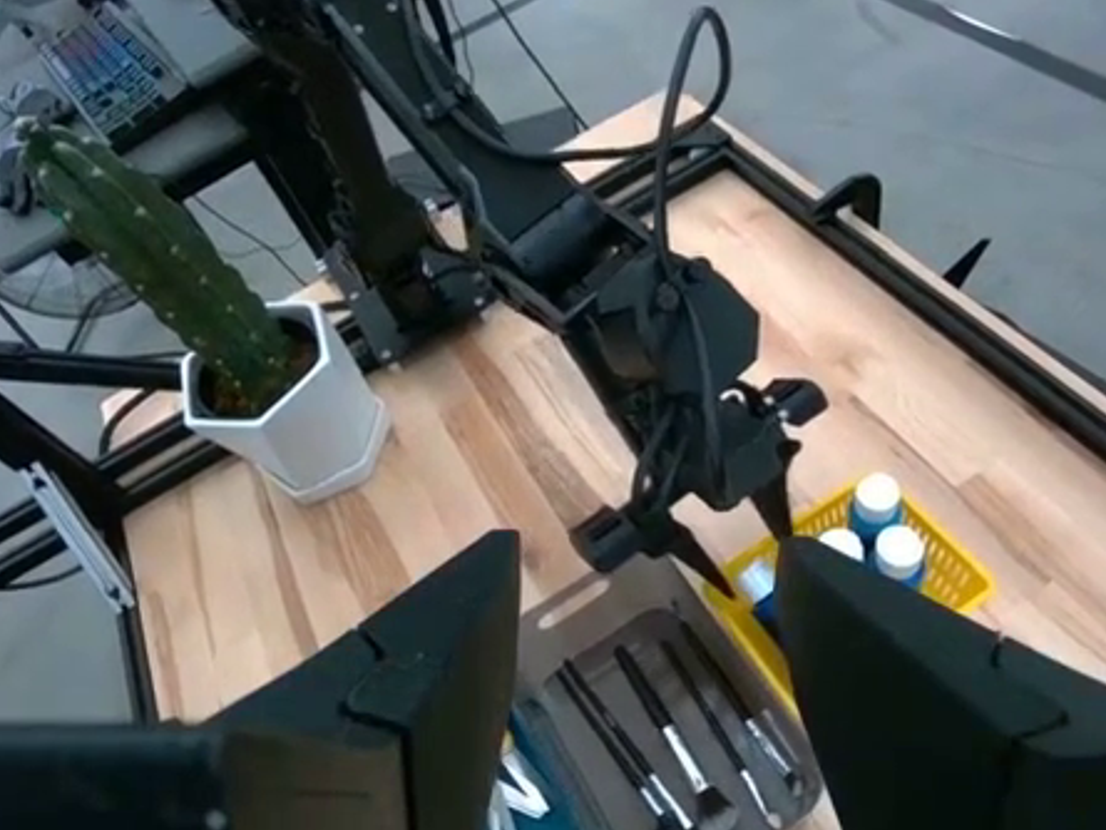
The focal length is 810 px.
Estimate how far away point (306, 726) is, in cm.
5.9
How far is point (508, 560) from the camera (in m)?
0.097
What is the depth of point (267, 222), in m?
2.426
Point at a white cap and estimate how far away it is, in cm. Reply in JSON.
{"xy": [898, 550], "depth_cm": 48.5}
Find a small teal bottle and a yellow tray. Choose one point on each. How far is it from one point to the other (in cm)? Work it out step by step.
Small teal bottle: pixel (876, 500), depth ≈ 50.7 cm
Yellow tray: pixel (958, 585), depth ≈ 52.7 cm
Difference across the image ≈ 8.4 cm
Depth difference = 52.7 - 50.7 = 2.0 cm
Distance = √(difference across the image² + depth difference²) = √(8.4² + 2.0²) = 8.6 cm
